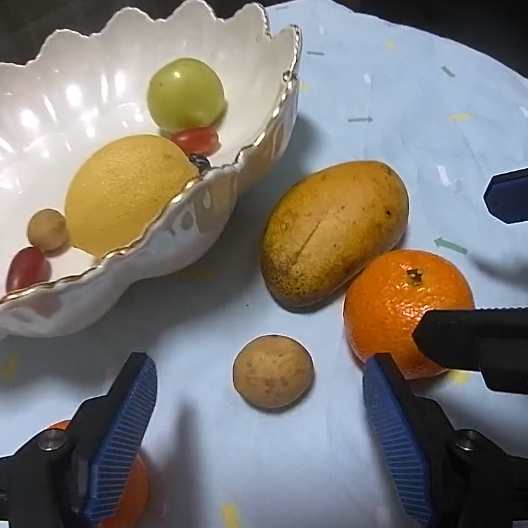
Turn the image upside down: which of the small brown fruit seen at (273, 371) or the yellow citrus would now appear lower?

The yellow citrus.

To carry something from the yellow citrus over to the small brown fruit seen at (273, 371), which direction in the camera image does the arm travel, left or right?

Right.

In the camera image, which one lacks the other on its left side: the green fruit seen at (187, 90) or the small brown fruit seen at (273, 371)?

The green fruit.

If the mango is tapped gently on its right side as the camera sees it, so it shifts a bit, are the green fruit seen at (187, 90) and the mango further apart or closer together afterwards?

Closer together.

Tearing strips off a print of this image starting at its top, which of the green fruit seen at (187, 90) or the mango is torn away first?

The green fruit.

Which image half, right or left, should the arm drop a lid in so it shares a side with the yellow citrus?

Left.

